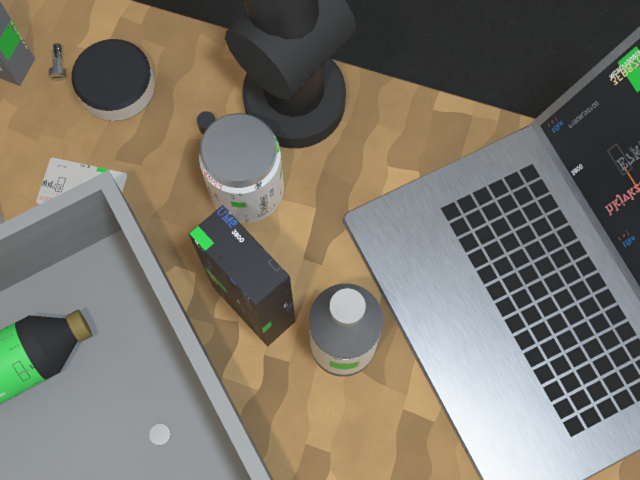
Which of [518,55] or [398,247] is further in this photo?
[518,55]

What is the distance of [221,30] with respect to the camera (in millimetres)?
1055

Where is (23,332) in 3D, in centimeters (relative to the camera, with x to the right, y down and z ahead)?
(-28.1, 8.8, 88.9)

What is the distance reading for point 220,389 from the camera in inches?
32.19

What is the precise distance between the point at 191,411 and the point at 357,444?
6.58 inches

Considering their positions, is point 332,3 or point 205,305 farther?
point 205,305

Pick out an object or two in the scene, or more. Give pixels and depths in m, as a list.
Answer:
- bottle [344, 329]: 0.802 m
- bolt [57, 64]: 1.027 m

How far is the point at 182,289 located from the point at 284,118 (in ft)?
0.682

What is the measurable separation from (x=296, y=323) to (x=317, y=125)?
0.208 meters

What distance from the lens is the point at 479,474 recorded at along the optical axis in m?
0.903

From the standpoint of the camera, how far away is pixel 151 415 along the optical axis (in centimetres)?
92.7

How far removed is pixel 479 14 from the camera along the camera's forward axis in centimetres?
175.5

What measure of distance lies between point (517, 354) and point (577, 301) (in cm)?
8.4

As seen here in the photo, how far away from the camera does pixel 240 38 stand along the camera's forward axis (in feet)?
2.784

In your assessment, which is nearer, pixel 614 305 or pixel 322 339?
pixel 322 339

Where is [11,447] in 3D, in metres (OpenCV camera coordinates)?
(-0.302, 0.203, 0.918)

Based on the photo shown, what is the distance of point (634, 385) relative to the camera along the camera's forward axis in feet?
3.035

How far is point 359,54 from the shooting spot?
1.731 meters
